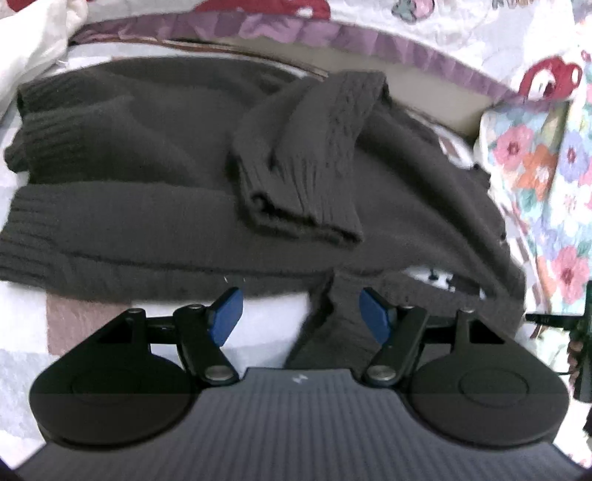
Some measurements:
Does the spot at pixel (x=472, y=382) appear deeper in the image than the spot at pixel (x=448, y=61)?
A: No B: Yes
A
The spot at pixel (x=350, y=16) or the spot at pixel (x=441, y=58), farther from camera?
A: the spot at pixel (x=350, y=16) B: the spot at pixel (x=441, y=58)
B
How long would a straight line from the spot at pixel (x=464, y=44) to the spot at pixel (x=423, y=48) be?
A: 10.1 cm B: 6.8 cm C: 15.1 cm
A
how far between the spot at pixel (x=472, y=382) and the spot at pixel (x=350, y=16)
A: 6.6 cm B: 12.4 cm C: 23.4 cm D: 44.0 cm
D
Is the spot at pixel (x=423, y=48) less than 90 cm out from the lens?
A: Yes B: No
A
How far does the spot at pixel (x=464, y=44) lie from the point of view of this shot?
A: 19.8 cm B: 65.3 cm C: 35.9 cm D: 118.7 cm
C
